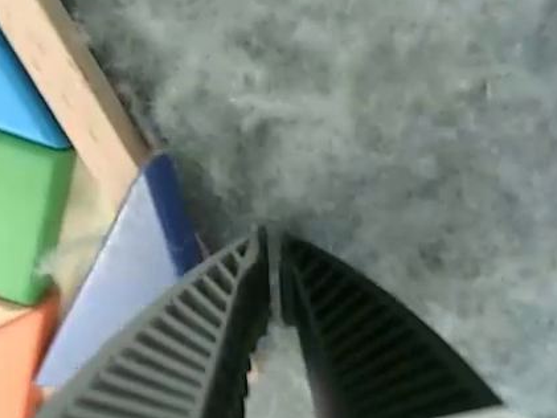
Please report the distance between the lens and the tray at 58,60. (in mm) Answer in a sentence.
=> The estimated depth of the tray at 58,60 from the camera is 115 mm.
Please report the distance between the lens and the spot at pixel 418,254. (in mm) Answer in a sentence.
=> The estimated depth of the spot at pixel 418,254 from the camera is 125 mm.
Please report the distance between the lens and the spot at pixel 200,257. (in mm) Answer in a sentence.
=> The estimated depth of the spot at pixel 200,257 from the camera is 130 mm.
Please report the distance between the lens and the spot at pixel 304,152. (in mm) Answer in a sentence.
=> The estimated depth of the spot at pixel 304,152 from the camera is 121 mm.
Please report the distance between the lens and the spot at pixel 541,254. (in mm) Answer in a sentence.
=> The estimated depth of the spot at pixel 541,254 from the camera is 121 mm.
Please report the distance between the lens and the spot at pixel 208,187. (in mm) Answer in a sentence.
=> The estimated depth of the spot at pixel 208,187 from the camera is 127 mm.
